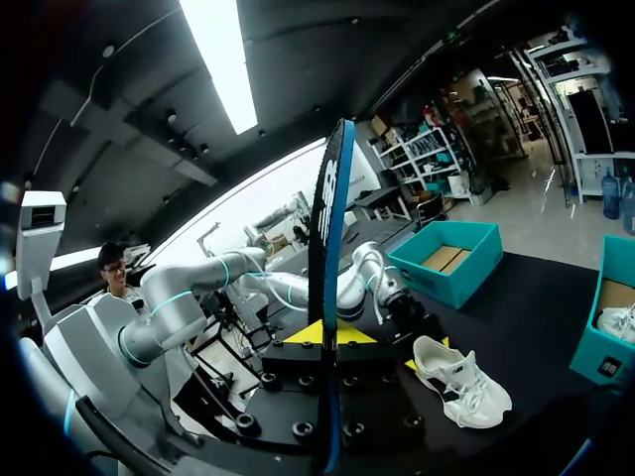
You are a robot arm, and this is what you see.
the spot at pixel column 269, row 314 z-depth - 53 in
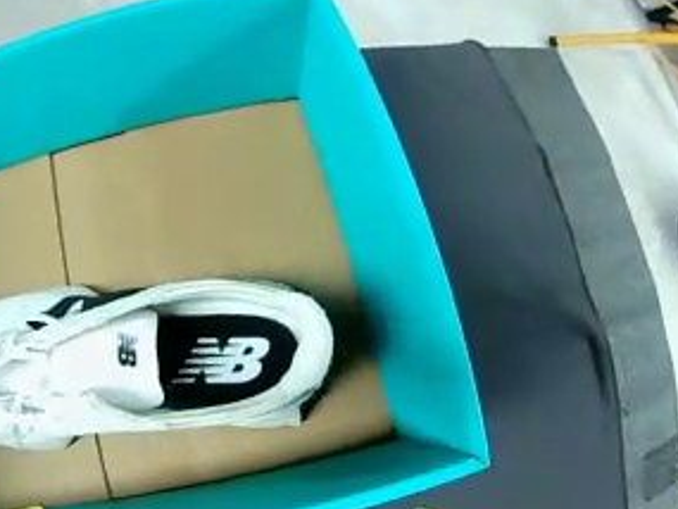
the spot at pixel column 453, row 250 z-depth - 16 in
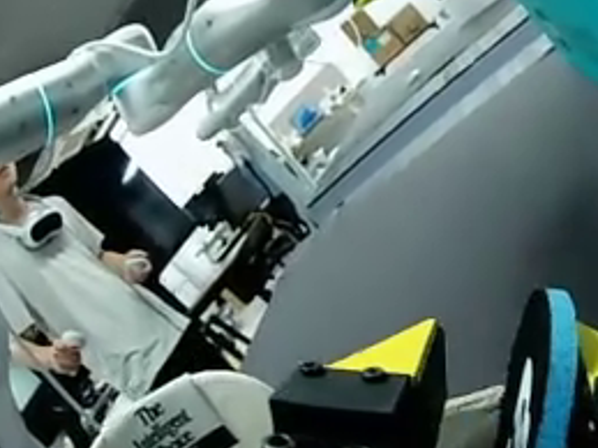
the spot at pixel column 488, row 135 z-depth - 23 in
